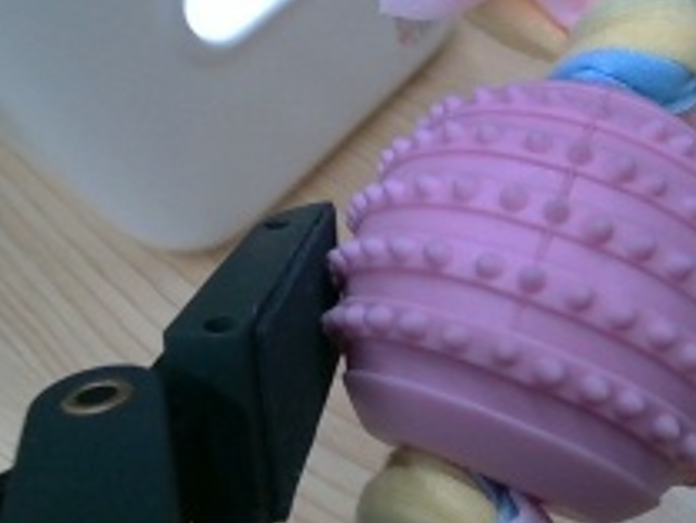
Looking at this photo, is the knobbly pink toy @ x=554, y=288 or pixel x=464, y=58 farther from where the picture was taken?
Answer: pixel x=464, y=58
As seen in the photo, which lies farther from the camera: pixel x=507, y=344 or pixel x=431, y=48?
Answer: pixel x=431, y=48
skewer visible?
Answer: no
